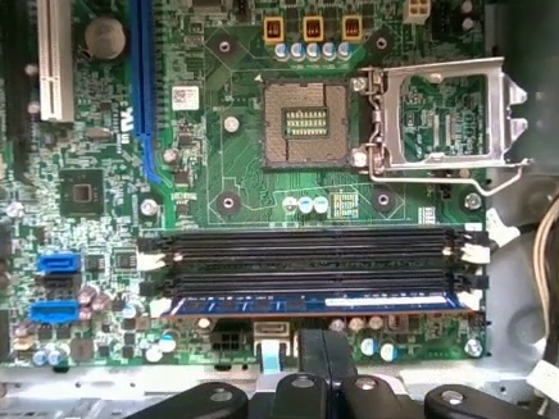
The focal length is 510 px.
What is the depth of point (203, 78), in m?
0.245
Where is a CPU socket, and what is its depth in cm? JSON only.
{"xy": [305, 122], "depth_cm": 24.4}
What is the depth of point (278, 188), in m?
0.247
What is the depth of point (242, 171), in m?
0.247
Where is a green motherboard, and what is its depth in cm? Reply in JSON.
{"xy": [249, 45], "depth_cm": 24.4}
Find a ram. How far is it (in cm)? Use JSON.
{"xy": [312, 301], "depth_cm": 23.3}
